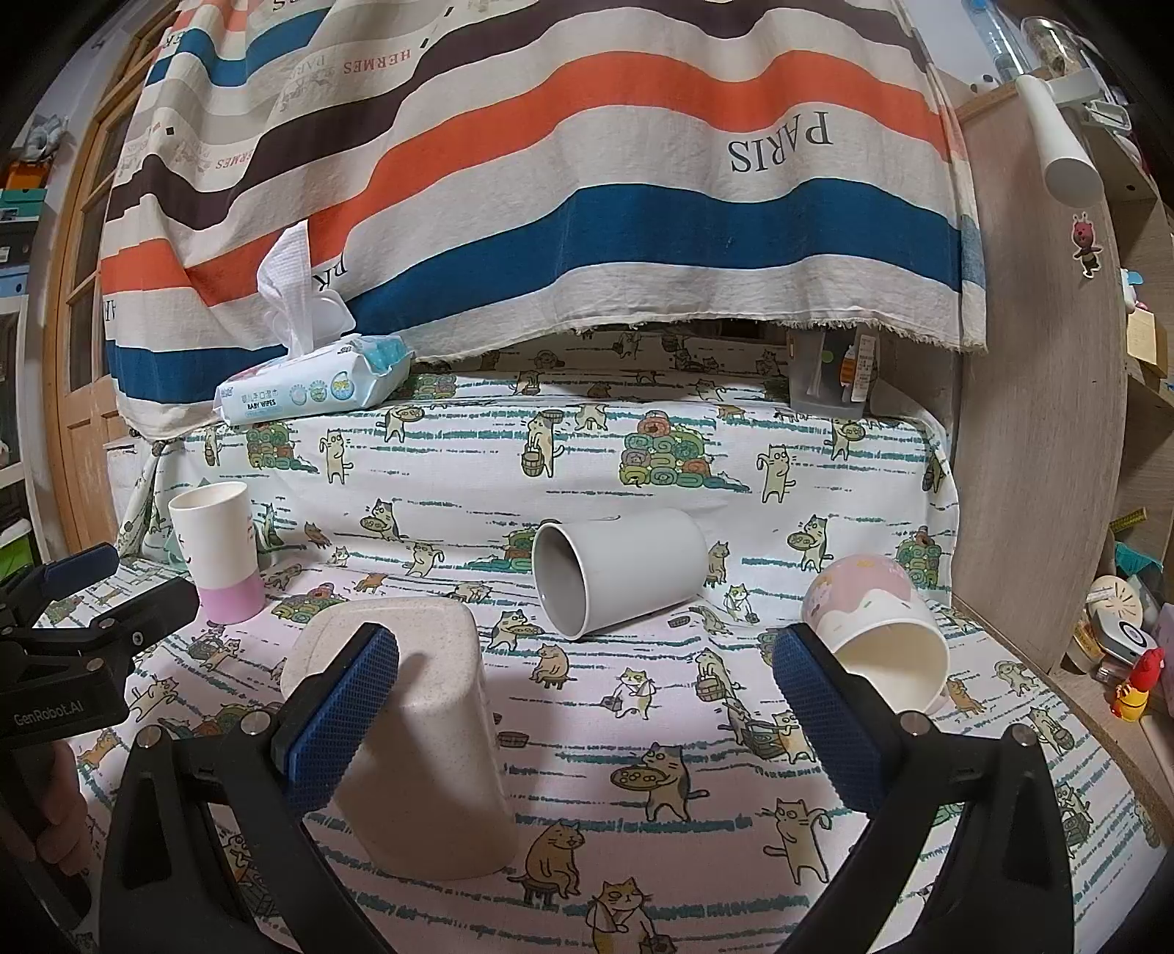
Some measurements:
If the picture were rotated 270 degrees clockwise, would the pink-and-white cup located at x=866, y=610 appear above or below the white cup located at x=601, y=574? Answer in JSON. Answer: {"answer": "above"}
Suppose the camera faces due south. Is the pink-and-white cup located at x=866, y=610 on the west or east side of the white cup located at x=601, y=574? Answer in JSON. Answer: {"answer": "west"}
